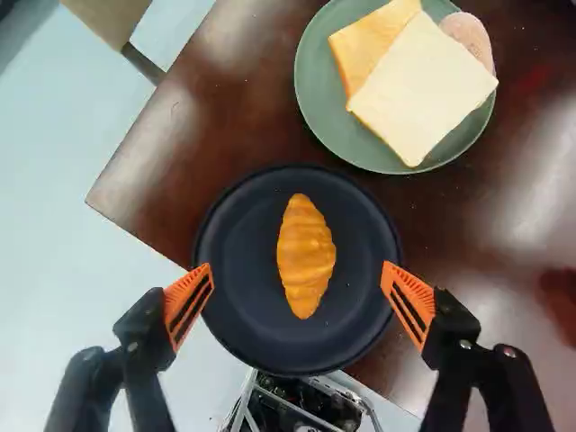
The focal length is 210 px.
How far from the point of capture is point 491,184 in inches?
10.82

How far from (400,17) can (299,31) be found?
5.05 inches

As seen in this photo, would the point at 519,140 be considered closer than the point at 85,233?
Yes

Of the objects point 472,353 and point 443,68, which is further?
point 443,68

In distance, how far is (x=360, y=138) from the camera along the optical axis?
27.4 centimetres

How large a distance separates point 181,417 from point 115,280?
2.350 feet

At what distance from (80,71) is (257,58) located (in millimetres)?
1447

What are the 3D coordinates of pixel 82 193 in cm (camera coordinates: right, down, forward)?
(-105.7, -15.4, 104.0)

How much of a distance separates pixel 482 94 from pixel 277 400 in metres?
0.909

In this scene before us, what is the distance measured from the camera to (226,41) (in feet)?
0.955

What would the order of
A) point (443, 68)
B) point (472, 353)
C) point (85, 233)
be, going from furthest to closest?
point (85, 233) → point (443, 68) → point (472, 353)

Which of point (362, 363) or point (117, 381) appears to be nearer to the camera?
point (117, 381)

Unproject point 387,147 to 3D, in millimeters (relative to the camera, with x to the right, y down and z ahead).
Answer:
(115, -99, 272)

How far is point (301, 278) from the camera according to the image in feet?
0.753

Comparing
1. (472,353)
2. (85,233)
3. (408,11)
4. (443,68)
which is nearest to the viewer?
(472,353)

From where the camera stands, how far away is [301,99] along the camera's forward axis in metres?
0.268

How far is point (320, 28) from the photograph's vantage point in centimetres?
27.4

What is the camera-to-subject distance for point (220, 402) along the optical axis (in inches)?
38.66

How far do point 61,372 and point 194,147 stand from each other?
59.01 inches

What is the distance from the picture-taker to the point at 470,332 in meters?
0.106

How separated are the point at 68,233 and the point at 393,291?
58.28 inches

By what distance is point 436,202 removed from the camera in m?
0.276

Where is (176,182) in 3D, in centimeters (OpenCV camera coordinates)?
(-16.0, -5.7, 28.6)
